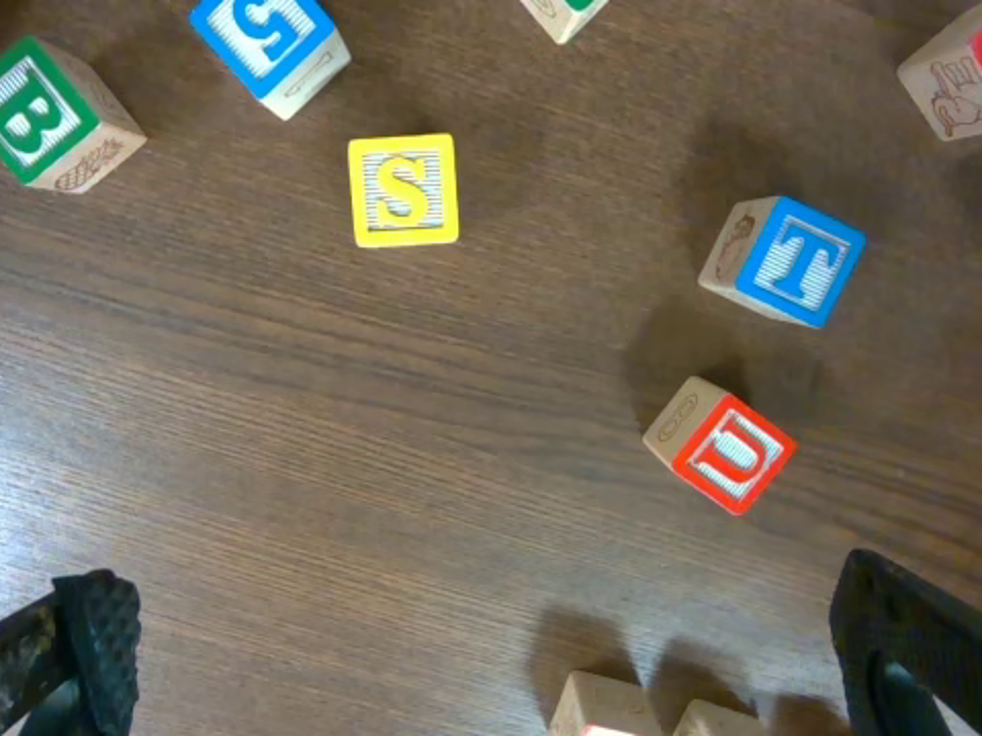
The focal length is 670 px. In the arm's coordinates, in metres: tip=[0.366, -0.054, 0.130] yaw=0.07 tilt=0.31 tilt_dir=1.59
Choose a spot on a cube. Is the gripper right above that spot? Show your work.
Cube: at (784, 254)
Going straight down, the gripper lands at: (456, 408)
Offset right in the image ≈ 0.097 m
Offset up in the image ≈ 0.053 m
Image right, in the arm's axes = (cos(yaw), sin(yaw)) = (cos(0.07), sin(0.07)) = (0.998, 0.070)
Image up, in the arm's axes = (-sin(yaw), cos(yaw)) = (-0.070, 0.998)
Move = offset right × image right + offset up × image up = 0.097 × (0.998, 0.070) + 0.053 × (-0.070, 0.998) = (0.093, 0.060) m
Goal = tip + move = (0.366, -0.054) + (0.093, 0.060) = (0.459, 0.006) m
Length of the move = √(0.093² + 0.060²) = 0.111 m
Lined up (within 0.02 m)? 0.111 ≥ 0.02, so no
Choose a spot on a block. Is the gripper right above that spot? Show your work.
Block: at (43, 111)
Going straight down, the gripper lands at: (456, 408)
Offset right in the image ≈ -0.117 m
Offset up in the image ≈ 0.091 m
Image right, in the arm's axes = (cos(yaw), sin(yaw)) = (cos(0.07), sin(0.07)) = (0.998, 0.070)
Image up, in the arm's axes = (-sin(yaw), cos(yaw)) = (-0.070, 0.998)
Move = offset right × image right + offset up × image up = -0.117 × (0.998, 0.070) + 0.091 × (-0.070, 0.998) = (-0.123, 0.083) m
Goal = tip + move = (0.366, -0.054) + (-0.123, 0.083) = (0.243, 0.029) m
Length of the move = √((-0.123)² + 0.083²) = 0.148 m
Lined up (within 0.02 m)? 0.148 ≥ 0.02, so no
